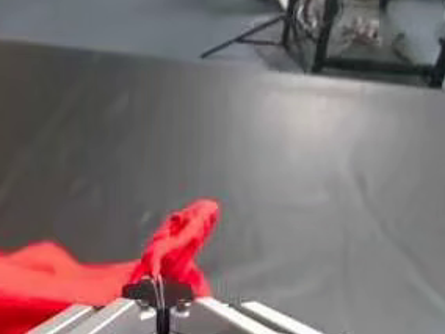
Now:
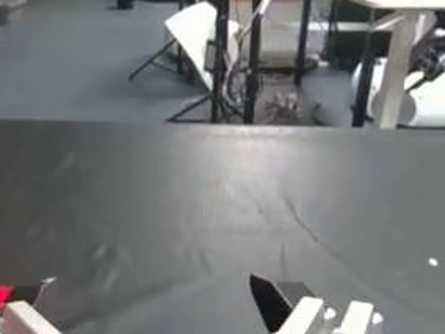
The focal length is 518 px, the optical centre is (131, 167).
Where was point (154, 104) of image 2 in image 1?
[221, 20]
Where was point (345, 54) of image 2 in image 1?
out of view
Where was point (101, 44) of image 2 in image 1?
out of view
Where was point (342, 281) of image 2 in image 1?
[408, 286]
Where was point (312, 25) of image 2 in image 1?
out of view
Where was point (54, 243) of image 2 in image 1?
[97, 202]
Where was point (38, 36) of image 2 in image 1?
out of view
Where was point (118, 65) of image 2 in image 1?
out of view
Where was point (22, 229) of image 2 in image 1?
[65, 182]
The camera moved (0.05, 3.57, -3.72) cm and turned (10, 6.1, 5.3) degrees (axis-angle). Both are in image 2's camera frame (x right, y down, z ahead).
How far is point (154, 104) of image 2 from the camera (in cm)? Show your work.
Same point in image 1: (221, 20)
Lens distortion: small
Without the rotation = (221, 20) rotated by (-10, -6.1, -5.3) degrees = (154, 110)
Disparity in y = 110 - 104 = 6 px, too small to triangulate
Depth by eye ≈ 295.1 cm
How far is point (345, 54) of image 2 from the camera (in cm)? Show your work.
Same point in image 1: out of view, so can't triangulate
Depth by eye ≈ 355.4 cm
